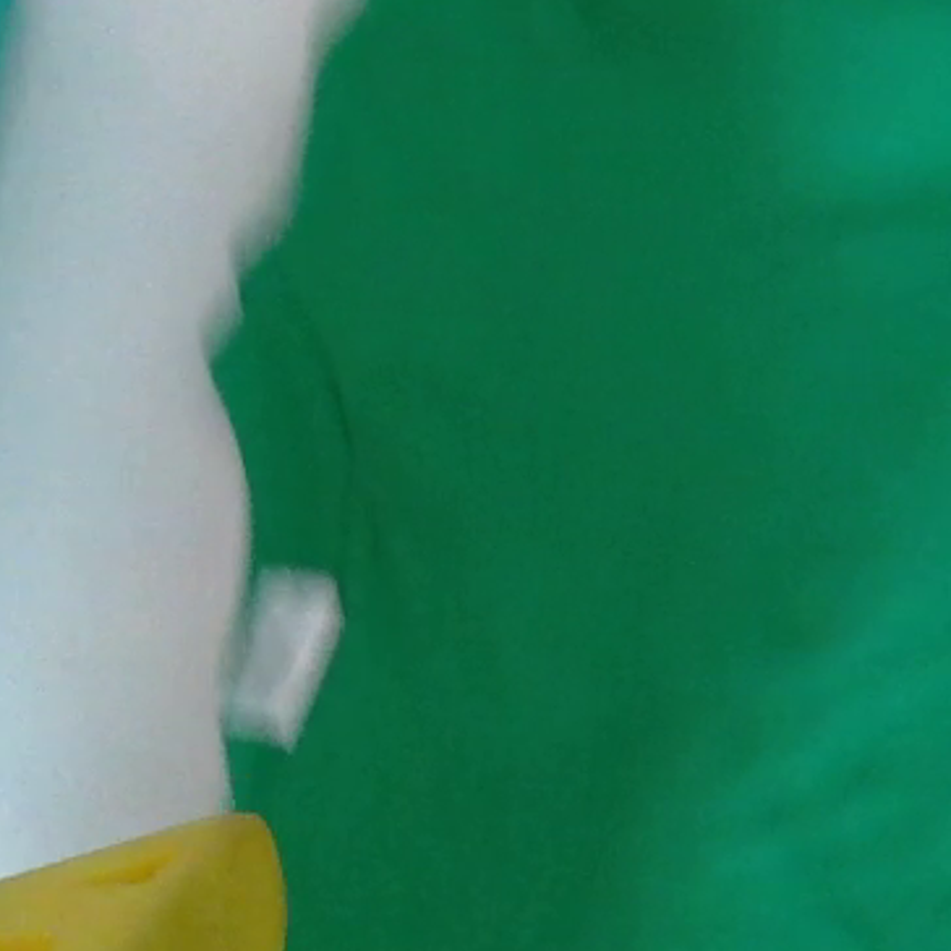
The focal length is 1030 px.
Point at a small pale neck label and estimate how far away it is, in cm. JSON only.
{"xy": [280, 657], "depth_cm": 22.5}
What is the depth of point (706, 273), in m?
0.237
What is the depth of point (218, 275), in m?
0.243
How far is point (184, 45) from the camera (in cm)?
25.6
